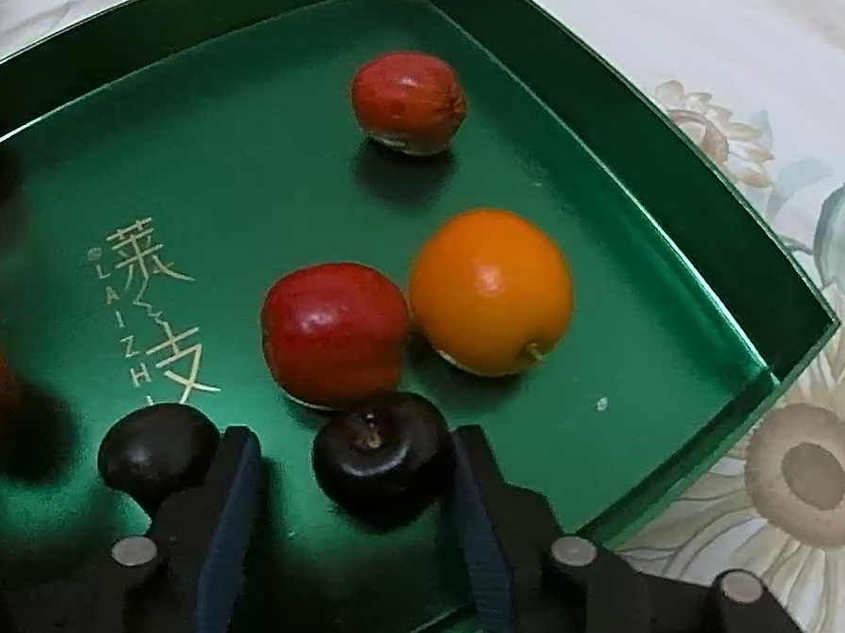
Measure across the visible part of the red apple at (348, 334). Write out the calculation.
Real size ~ 3.2 cm
Edges: (262, 340), (409, 331)
Apparent size = sqrt((409 - 262)**2 + (340 - 331)**2) = 147 px
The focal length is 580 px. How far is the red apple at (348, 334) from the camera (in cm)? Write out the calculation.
Distance from the camera = focal length * real size / apparent size = 580 * 3.2 / 147 = 12.6 cm
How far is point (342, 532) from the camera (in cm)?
12.4
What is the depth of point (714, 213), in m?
0.14
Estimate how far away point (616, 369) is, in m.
0.14
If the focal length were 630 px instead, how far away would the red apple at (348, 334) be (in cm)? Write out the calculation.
Distance from the camera = focal length * real size / apparent size = 630 * 3.2 / 147 = 13.7 cm
